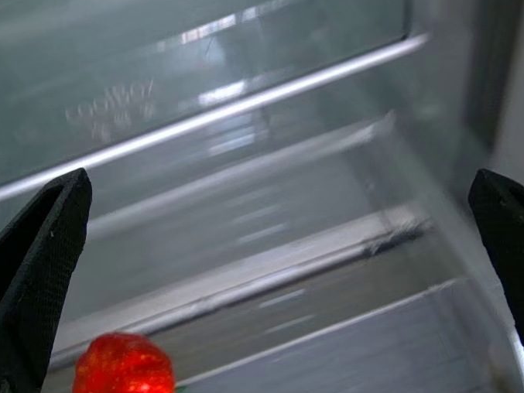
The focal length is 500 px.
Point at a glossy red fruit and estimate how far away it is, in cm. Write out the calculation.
Pixel: (125, 376)
Opposite edges: (73, 382), (174, 392)
Apparent size = √((174 − 73)² + (392 − 382)²) = 101 px
True size ≈ 7.9 cm
Distance from the camera = focal length × true size / apparent size = 500 × 7.9 / 101 = 39.1 cm
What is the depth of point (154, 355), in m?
0.403
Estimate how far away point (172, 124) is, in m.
0.400
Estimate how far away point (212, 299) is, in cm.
52.1
